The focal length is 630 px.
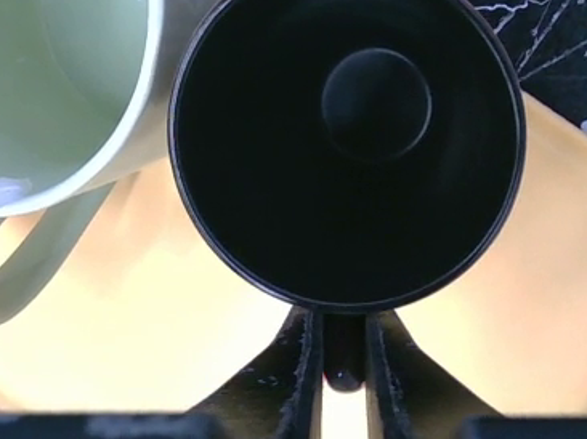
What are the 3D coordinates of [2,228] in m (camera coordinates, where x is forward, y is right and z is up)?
(0.233, -0.103, -0.003)

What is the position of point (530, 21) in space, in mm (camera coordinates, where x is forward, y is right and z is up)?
(184, 71, 60)

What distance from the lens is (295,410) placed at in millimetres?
81

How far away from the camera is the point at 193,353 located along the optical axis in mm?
235

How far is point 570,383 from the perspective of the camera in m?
0.204

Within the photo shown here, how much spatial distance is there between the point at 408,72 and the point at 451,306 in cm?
8.7

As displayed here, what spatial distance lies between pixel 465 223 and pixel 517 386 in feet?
0.365

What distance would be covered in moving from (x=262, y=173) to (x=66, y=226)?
0.075 m

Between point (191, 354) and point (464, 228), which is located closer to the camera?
point (464, 228)

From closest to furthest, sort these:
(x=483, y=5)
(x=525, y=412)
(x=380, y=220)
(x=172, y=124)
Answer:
1. (x=172, y=124)
2. (x=380, y=220)
3. (x=483, y=5)
4. (x=525, y=412)

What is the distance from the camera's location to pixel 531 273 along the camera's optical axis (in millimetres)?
199

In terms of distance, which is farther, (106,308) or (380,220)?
(106,308)

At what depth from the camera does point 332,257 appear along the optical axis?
0.133m

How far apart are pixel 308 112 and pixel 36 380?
0.164m

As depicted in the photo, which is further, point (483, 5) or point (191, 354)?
point (191, 354)

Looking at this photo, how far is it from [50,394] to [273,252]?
6.45 inches

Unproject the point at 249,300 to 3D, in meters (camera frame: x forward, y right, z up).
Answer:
(0.225, -0.015, -0.029)

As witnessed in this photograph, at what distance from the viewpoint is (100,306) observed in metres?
0.239

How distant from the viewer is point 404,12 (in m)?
0.128

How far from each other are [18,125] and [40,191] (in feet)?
0.169

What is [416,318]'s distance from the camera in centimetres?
21.1

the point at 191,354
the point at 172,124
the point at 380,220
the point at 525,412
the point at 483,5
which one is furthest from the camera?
the point at 191,354

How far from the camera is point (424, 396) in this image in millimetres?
84
